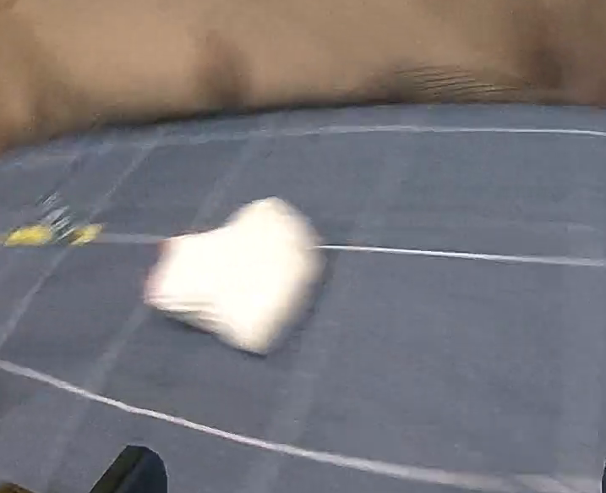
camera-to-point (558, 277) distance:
234 millimeters
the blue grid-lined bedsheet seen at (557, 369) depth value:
198 millimeters
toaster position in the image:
not in this picture
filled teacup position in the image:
no filled teacup in view
